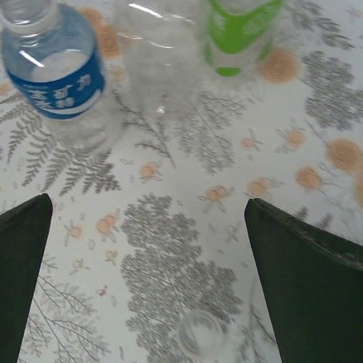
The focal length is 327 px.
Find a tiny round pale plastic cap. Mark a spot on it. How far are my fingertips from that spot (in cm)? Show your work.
Where the fingertips would meet: pixel (147, 204), depth ≈ 14.9 cm
Tiny round pale plastic cap: pixel (200, 334), depth ≈ 24.1 cm
Forward = object depth - fingertip depth = 24.1 - 14.9 = 9.2 cm
Right of the fingertips ≈ 3.8 cm
Down from the fingertips ≈ 10.8 cm
Total distance = √(forward² + right² + down²) = √(9.2² + 3.8² + 10.8²) = 14.7 cm
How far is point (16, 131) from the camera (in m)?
0.318
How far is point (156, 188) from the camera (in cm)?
28.4
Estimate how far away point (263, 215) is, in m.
0.126
